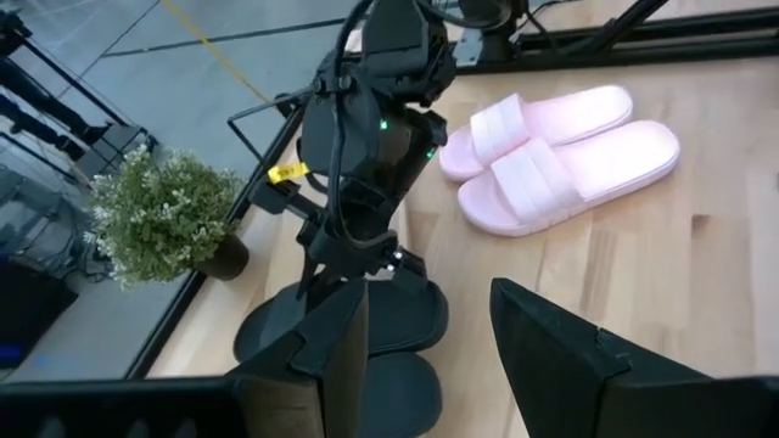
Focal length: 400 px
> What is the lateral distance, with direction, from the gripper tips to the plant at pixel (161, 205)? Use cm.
left: 28.1 centimeters
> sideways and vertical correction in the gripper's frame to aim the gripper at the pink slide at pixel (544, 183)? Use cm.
right: 16.0 centimeters, down: 5.4 centimeters
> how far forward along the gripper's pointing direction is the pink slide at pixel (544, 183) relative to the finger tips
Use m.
~0.337 meters
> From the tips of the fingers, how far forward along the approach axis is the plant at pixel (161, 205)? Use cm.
~33.7 centimeters
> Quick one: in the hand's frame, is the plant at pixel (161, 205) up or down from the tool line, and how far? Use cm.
down: 8.0 centimeters
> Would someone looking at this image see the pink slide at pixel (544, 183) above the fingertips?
yes
